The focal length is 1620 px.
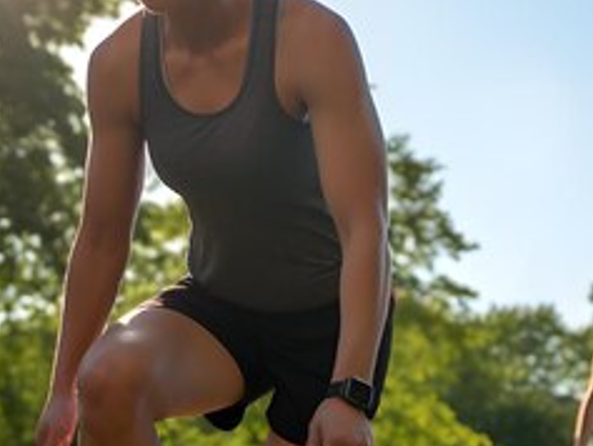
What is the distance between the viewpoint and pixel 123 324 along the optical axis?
158 inches

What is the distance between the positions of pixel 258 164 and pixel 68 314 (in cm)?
75

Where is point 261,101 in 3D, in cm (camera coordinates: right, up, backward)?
(-9, 31, -413)

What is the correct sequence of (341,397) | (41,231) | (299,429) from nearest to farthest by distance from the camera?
1. (341,397)
2. (299,429)
3. (41,231)

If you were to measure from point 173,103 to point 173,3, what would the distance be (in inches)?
15.0

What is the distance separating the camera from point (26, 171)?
72.9ft

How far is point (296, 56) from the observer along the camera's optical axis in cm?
407

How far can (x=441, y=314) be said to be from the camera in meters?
32.4

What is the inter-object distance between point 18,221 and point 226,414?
1835 cm

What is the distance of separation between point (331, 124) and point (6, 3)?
18.2 meters

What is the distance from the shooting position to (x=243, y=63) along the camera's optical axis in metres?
4.17

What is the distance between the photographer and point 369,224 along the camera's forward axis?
385cm

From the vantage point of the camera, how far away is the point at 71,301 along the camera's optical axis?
4.49m

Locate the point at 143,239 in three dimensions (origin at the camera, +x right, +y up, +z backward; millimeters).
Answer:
(-2446, -261, -25979)

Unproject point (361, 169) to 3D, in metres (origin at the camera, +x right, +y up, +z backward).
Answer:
(0.16, 0.13, -3.89)

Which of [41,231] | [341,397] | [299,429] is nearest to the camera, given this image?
[341,397]

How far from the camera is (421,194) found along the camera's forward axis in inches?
1324

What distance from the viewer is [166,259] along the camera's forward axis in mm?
28252

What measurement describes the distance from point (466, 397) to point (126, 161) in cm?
5504

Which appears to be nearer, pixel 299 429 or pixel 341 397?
pixel 341 397

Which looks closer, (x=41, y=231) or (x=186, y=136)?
(x=186, y=136)

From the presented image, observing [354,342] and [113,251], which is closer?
[354,342]

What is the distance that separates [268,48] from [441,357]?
28.7 m
